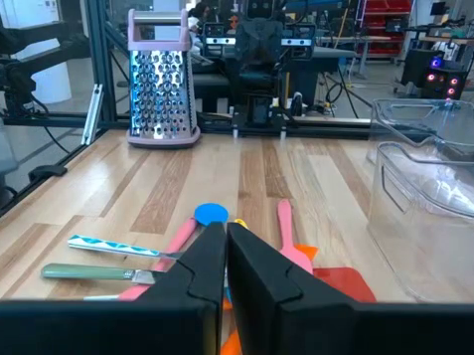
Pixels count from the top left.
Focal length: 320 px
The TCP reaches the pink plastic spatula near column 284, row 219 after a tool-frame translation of 103 mm to the right, 137 mm down and 281 mm forward.
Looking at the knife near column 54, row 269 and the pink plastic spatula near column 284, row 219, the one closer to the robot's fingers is the knife.
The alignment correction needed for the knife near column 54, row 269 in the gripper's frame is 159 mm to the left and 146 mm down.
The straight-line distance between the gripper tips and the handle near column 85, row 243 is 301 mm.
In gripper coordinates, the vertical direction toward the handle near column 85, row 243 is down.
